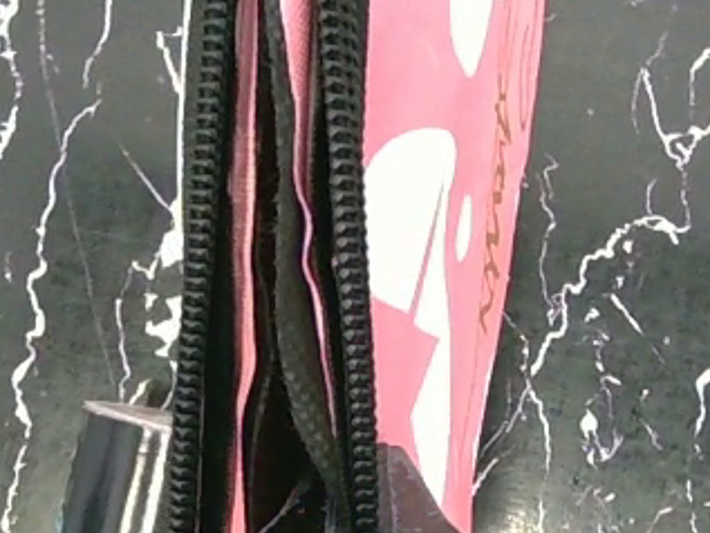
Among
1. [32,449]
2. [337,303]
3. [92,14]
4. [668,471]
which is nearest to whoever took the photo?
[337,303]

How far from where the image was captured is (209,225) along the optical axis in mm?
111

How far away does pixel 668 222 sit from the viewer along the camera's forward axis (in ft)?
1.100

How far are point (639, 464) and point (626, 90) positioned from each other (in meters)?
0.144

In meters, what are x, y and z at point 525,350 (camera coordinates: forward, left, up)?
(0.334, -0.065, -0.032)

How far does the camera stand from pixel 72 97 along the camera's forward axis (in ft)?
1.218

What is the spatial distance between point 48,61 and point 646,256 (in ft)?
0.835

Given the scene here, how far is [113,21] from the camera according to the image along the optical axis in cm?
37.4

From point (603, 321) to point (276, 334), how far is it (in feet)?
0.792

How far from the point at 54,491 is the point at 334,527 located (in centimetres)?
27.7

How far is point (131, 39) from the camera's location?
0.372m

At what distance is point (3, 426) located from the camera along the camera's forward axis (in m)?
0.353

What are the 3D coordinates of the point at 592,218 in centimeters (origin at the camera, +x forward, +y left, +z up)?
(33.9, -9.1, 1.8)

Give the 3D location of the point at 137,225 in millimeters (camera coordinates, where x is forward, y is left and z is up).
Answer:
(359, 87, 16)

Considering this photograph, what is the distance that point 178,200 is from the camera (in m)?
0.360

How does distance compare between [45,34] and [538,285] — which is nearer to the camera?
[538,285]

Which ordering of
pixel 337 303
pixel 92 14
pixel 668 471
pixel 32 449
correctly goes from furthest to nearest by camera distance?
pixel 92 14
pixel 32 449
pixel 668 471
pixel 337 303

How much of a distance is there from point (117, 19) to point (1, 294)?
0.123 meters

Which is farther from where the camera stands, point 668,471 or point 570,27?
point 570,27

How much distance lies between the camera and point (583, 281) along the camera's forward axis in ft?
1.101

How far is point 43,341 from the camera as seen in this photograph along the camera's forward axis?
0.356 metres
